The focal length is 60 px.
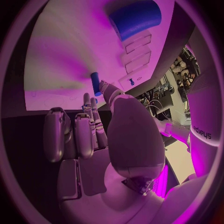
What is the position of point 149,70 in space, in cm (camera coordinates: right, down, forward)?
(15.8, -13.5, 20.4)

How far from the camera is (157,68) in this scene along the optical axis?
0.225m

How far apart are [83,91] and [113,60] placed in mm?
114

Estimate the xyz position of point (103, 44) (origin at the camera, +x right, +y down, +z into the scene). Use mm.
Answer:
(-11, -88, 79)

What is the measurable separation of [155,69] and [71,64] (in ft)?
1.081

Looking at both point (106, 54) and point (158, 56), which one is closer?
point (106, 54)

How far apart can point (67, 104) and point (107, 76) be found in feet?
0.558

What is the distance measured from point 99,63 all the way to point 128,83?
0.171 m

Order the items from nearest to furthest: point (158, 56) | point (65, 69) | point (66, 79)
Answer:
point (65, 69), point (66, 79), point (158, 56)

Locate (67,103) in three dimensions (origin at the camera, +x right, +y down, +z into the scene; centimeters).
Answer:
(-15.4, -2.5, 19.8)

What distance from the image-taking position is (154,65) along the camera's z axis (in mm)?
178

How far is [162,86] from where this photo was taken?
1.155m

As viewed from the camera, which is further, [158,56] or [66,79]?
[158,56]

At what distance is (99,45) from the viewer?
7.9 cm

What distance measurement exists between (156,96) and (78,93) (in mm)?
1669

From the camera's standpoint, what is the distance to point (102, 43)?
0.078 meters

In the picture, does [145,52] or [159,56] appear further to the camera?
[159,56]

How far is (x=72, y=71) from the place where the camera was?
10.0 cm

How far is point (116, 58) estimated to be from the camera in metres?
0.119

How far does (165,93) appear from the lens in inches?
45.53

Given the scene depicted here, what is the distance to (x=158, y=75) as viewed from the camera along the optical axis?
12.36 inches

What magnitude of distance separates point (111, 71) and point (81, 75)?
0.248 feet

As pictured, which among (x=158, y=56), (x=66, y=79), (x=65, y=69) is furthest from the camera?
(x=158, y=56)
